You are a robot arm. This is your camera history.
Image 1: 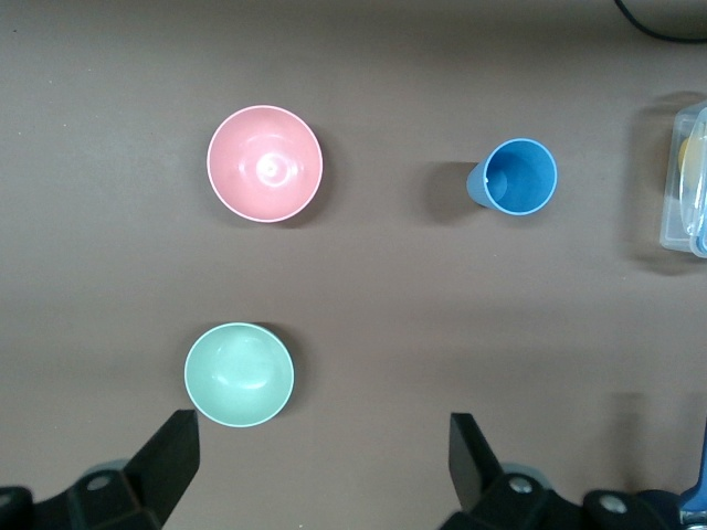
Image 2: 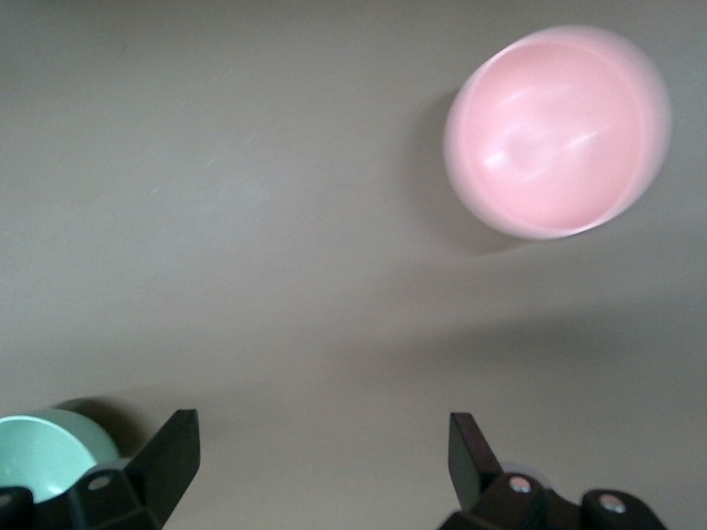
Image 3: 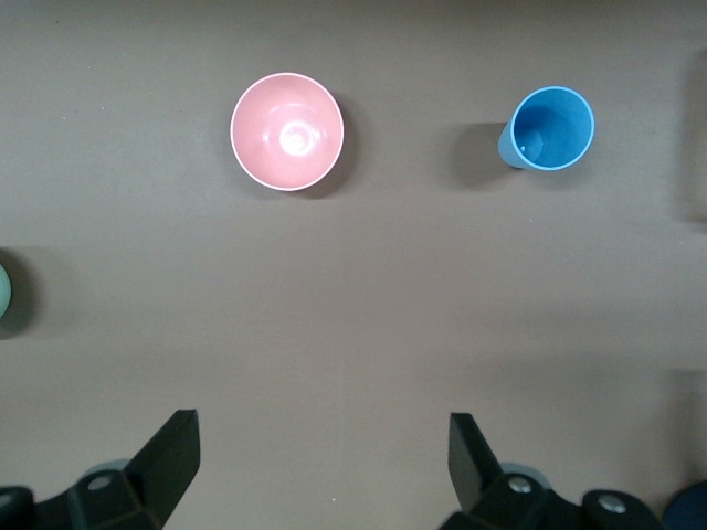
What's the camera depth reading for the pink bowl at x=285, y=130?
54.0 centimetres
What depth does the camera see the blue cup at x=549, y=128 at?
50.3 centimetres
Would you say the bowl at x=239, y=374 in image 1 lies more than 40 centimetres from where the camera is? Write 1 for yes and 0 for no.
1
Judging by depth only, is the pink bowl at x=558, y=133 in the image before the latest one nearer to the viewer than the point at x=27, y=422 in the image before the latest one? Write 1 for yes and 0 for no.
1
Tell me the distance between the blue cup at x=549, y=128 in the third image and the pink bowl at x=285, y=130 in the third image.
32.1 centimetres
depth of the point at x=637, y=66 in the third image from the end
55.9 centimetres
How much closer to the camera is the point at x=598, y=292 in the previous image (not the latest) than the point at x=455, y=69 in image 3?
17.7 centimetres
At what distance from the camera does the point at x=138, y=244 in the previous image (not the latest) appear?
38.3 centimetres
